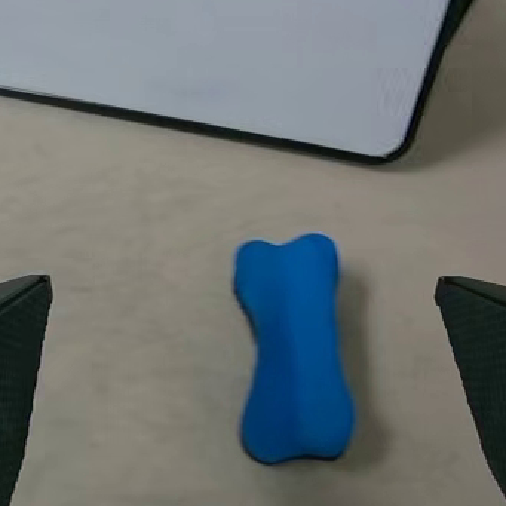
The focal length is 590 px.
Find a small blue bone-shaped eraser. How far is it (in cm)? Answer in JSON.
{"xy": [294, 346], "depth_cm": 17.2}
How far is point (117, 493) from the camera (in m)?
0.162
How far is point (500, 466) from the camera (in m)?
0.082
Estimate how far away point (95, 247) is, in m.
0.220
